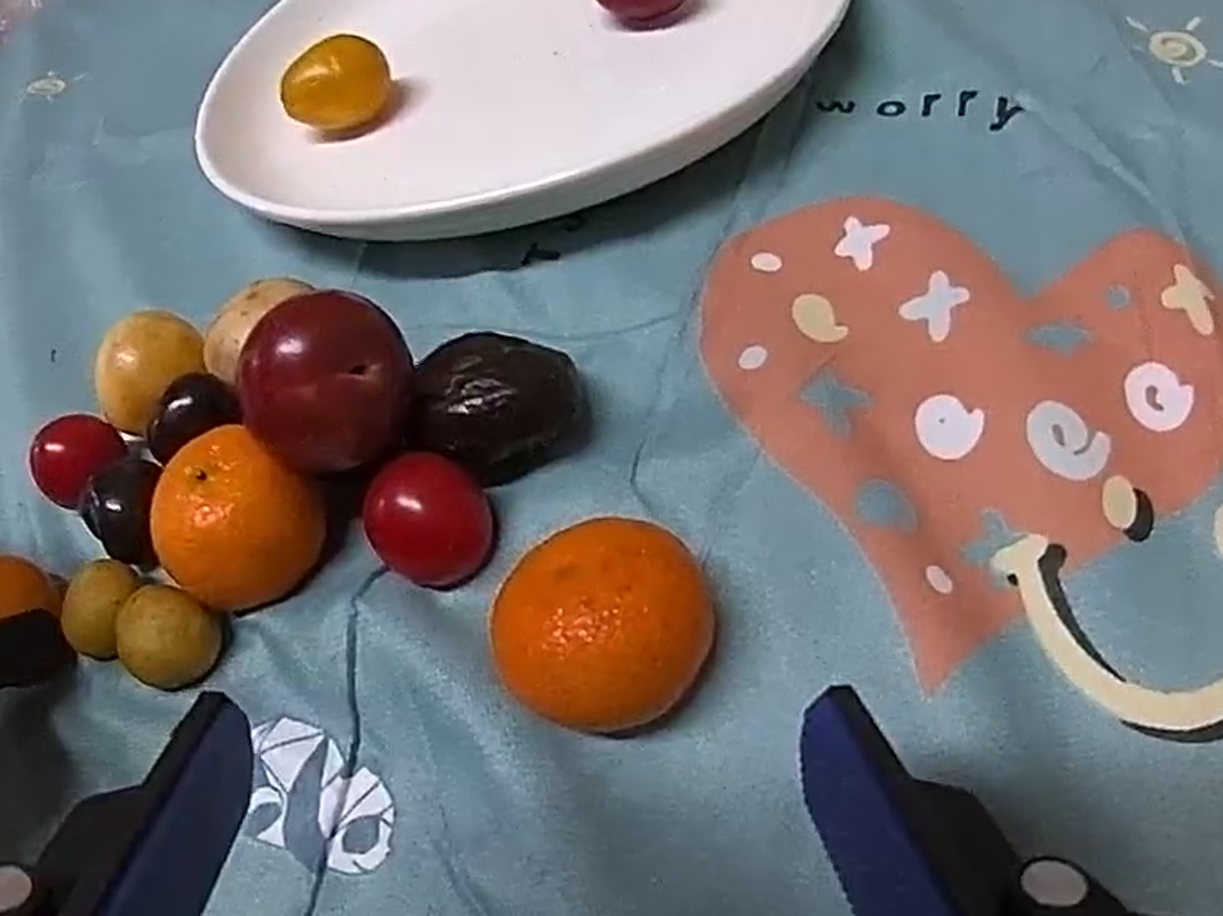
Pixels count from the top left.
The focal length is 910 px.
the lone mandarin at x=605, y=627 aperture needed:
43 millimetres.
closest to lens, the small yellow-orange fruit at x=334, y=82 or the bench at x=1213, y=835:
The bench.
